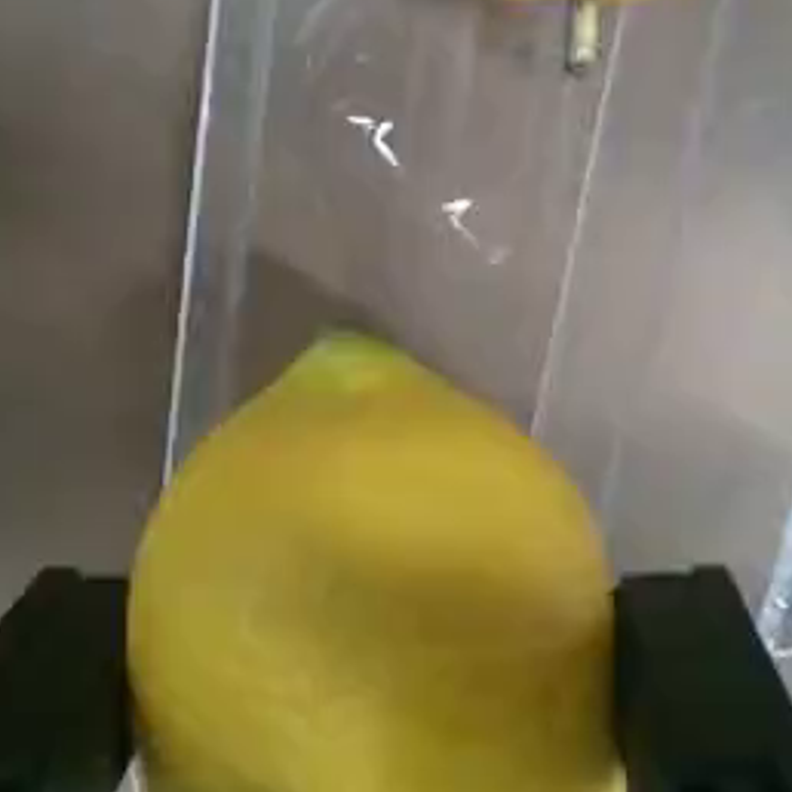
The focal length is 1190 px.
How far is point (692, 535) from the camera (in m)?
0.268
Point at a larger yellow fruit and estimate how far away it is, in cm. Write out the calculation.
Position in the image: (369, 606)
Edges: (130, 643), (609, 643)
Size in pixels = 609 - 130 = 479 px
True size: about 5.1 cm
Depth = focal length * true size / size in pixels = 1190 * 5.1 / 479 = 12.7 cm
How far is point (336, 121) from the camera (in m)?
0.199
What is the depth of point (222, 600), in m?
0.121
